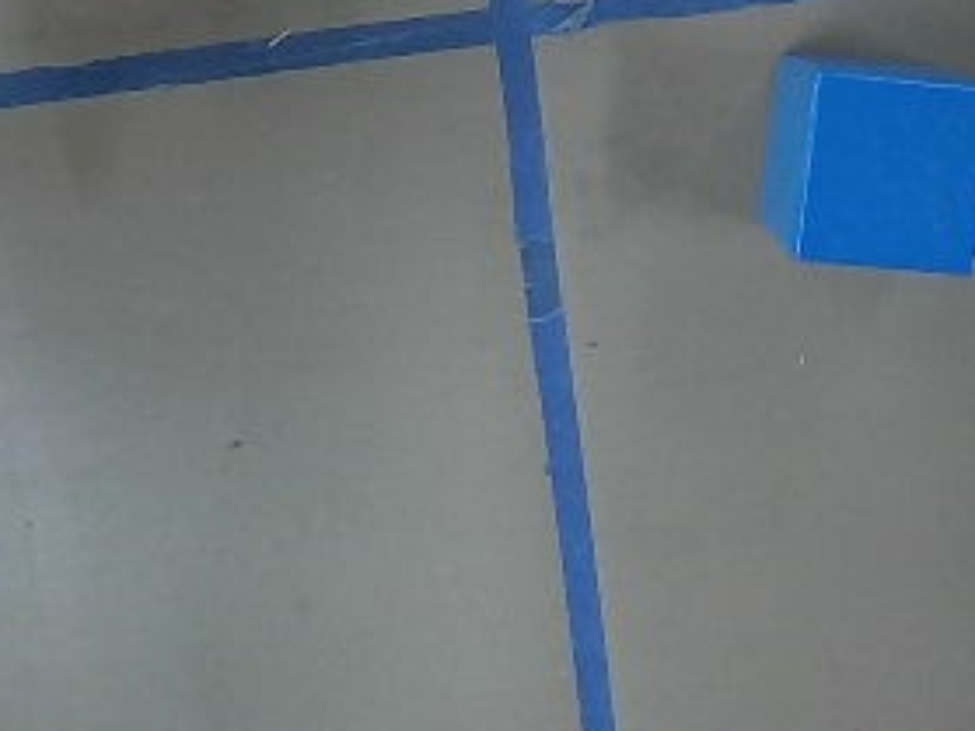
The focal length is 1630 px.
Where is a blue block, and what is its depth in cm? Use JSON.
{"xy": [885, 152], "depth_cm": 41.1}
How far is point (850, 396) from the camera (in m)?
0.474
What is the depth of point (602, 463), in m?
0.474
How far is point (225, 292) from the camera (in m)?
0.459
